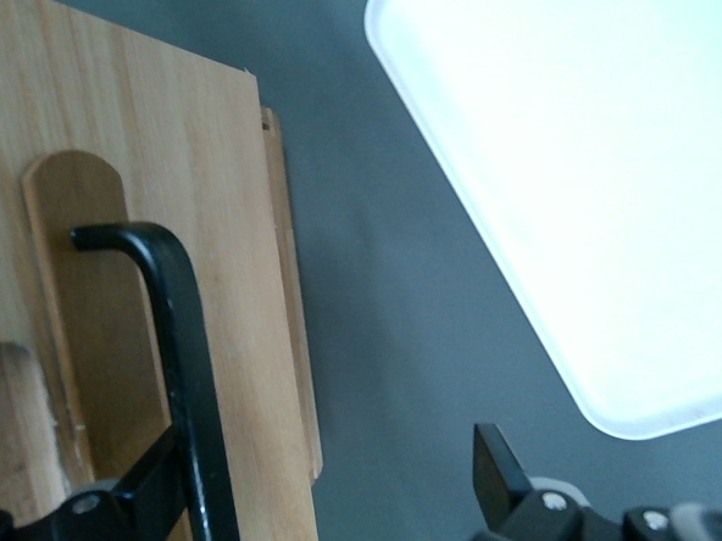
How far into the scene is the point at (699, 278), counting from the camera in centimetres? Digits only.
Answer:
31.0
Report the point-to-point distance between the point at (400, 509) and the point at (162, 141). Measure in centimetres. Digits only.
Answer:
39.3
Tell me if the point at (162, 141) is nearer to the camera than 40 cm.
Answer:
Yes
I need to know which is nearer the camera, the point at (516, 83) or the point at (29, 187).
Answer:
point at (29, 187)
